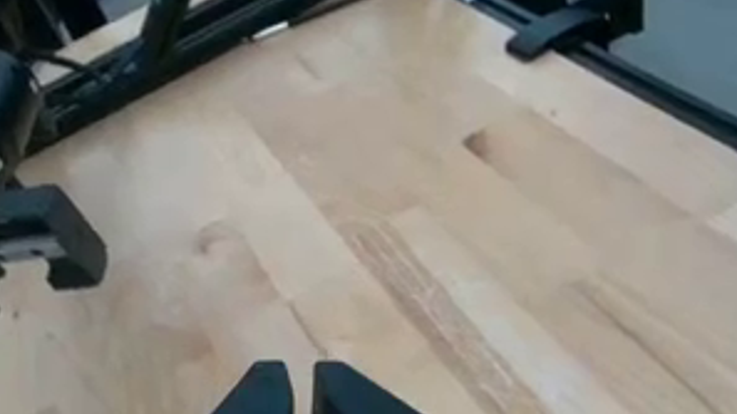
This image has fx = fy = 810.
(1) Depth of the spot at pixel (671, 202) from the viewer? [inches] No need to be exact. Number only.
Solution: 17
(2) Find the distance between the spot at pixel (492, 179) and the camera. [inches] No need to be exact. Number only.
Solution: 19
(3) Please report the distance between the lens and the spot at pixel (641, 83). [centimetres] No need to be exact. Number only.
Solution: 51
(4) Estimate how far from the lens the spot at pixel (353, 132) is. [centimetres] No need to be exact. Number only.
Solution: 55
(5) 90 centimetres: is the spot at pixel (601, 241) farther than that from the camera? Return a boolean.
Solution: false
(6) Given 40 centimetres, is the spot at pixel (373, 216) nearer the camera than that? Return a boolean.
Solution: false
